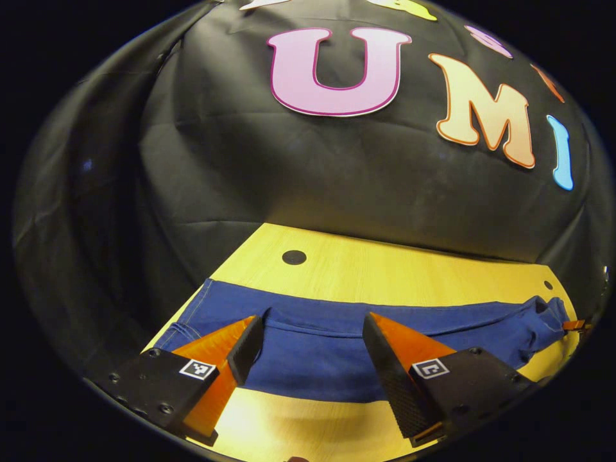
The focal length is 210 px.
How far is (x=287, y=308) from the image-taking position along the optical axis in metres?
0.287

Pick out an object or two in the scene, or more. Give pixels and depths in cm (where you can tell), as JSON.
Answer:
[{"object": "blue jeans", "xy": [314, 352], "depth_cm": 21.9}, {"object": "yellow table", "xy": [403, 275]}]

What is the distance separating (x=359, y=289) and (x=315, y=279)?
0.081 m

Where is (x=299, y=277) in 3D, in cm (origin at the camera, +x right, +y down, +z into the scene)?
(-1.5, 9.4, 35.8)

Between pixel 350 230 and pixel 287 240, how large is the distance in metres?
0.151

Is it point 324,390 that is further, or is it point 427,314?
point 427,314

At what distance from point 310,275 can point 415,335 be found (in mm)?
278

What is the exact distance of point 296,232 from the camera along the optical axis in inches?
19.72

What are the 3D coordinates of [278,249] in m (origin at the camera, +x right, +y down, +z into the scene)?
(-0.063, 0.045, 0.436)

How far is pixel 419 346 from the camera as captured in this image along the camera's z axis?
79 millimetres

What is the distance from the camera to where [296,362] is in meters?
0.205

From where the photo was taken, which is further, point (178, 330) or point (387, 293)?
point (387, 293)

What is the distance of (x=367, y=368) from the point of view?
19.3 cm

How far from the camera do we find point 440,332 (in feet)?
0.742

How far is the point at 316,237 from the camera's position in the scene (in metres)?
0.484

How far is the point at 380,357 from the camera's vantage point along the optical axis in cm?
8.8

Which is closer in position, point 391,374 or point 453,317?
point 391,374

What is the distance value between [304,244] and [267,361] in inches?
11.60
